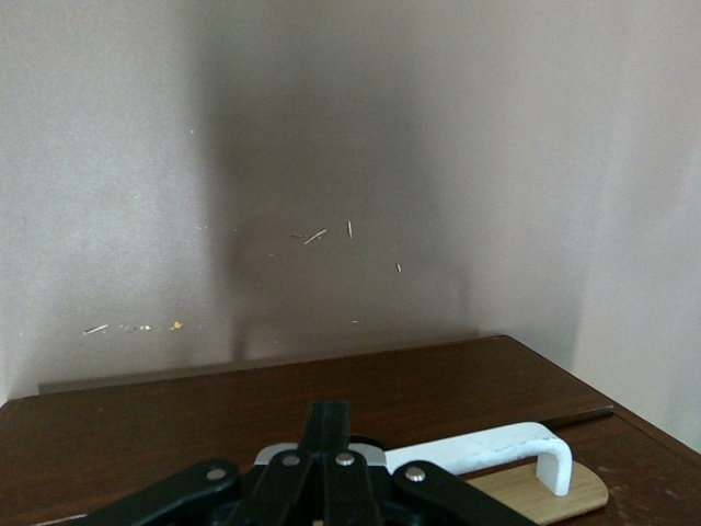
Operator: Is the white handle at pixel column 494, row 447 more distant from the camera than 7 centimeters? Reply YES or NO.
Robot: YES
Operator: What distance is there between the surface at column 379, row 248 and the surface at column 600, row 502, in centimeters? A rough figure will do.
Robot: ~18 centimeters
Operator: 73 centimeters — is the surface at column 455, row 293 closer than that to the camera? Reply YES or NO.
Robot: YES
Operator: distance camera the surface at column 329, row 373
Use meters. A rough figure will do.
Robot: ~0.28 meters
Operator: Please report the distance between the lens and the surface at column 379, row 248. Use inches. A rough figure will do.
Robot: ~12 inches
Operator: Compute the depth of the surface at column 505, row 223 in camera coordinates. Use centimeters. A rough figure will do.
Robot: ~32 centimeters
